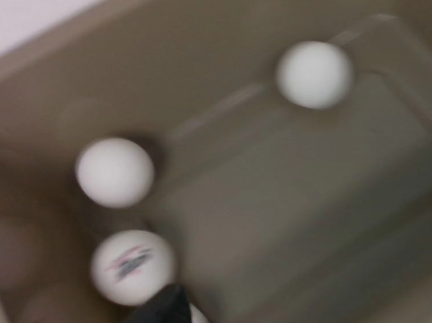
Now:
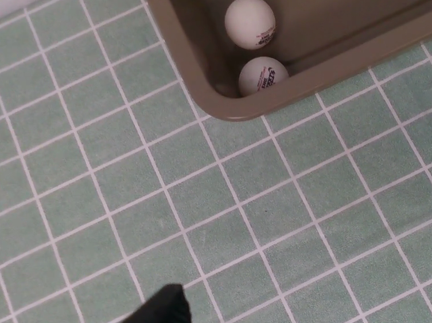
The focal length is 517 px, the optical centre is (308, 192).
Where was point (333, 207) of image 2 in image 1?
out of view
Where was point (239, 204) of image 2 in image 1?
out of view
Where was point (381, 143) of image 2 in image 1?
out of view
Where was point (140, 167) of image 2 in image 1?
out of view
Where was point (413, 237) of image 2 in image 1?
out of view
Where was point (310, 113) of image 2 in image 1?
out of view
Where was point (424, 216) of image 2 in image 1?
out of view
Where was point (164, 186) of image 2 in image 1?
out of view
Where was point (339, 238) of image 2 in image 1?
out of view
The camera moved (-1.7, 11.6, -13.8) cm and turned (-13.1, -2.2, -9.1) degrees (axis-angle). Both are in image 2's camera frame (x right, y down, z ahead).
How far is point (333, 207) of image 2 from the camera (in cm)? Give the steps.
In image 1: out of view, so can't triangulate
Depth by eye ≈ 40.3 cm
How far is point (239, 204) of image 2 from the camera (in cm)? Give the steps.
In image 1: out of view, so can't triangulate
Depth by eye ≈ 40.9 cm
